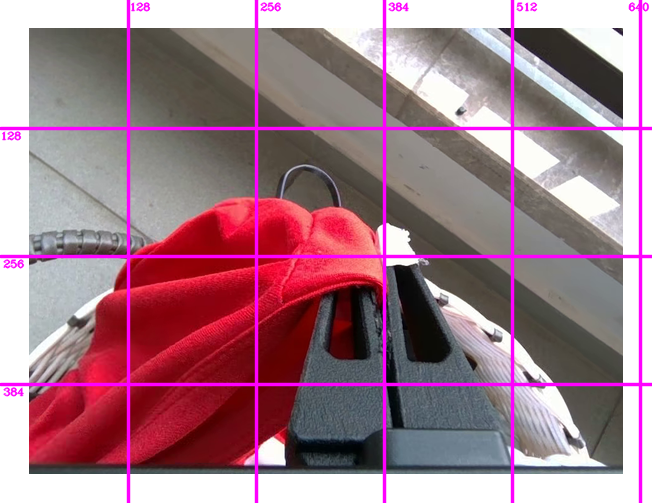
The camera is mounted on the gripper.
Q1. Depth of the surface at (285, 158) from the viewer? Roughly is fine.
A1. Approximately 62cm

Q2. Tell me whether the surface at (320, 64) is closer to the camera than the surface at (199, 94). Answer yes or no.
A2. Yes

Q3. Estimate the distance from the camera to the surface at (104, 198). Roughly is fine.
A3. Approximately 58cm

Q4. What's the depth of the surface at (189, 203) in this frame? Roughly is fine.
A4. Approximately 59cm

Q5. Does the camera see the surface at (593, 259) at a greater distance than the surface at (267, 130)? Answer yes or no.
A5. No

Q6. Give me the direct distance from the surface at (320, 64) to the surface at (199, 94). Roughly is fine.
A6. Approximately 30cm

